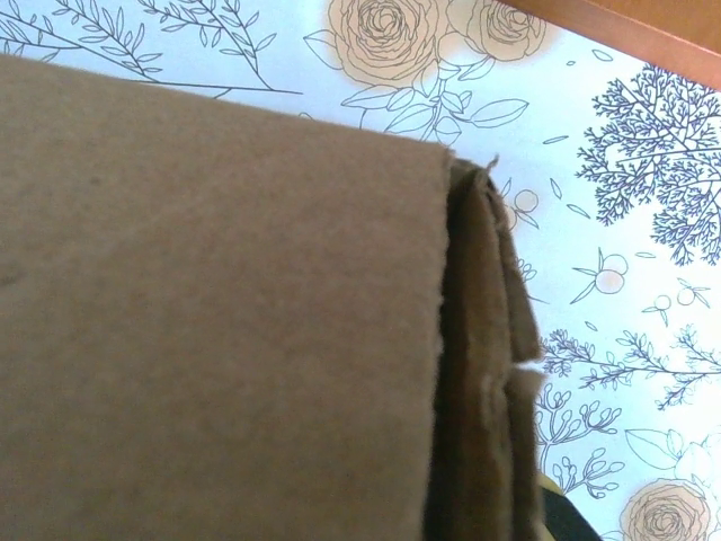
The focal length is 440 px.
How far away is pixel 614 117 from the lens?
15.4 centimetres

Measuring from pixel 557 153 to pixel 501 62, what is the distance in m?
0.037

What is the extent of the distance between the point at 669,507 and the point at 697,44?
17.1cm

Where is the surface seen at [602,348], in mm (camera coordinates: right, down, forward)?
(90, 30, 165)

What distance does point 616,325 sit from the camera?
164 millimetres

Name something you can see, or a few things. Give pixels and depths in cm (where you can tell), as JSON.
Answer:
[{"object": "cardboard", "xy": [215, 315]}, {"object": "flowery table", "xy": [631, 224], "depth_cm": 15.9}]

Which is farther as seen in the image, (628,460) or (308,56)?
(628,460)

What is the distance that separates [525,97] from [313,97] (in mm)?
73

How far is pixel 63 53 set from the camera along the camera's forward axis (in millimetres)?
146

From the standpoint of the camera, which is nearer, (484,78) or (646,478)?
(484,78)

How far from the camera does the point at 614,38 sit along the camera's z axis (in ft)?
0.475

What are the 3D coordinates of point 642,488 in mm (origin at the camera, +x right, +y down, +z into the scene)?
(111, 87, 173)

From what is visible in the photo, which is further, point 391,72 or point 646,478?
point 646,478

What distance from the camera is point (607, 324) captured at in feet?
0.538

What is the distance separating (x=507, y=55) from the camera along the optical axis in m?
0.150

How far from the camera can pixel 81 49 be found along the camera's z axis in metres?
0.146

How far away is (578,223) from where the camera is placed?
0.158 metres

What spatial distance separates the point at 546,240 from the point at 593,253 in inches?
0.71
